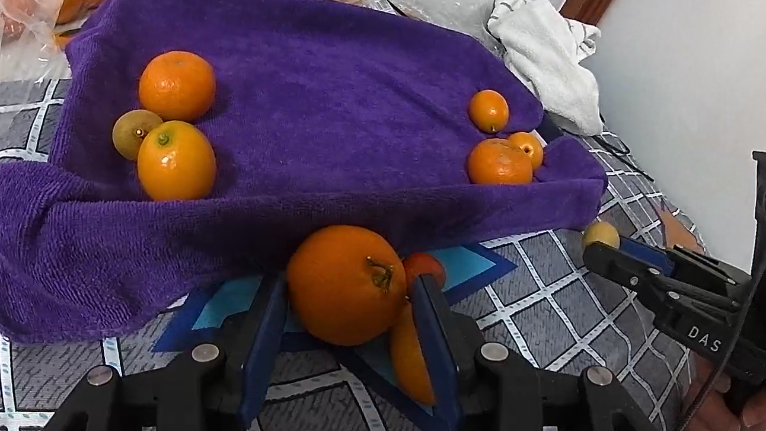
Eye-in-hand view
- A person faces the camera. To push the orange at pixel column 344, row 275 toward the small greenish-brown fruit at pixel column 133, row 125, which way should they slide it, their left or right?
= right
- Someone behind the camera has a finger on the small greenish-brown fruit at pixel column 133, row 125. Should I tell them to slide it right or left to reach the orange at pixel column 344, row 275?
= right
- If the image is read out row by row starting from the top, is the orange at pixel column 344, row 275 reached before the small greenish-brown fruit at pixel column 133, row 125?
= no
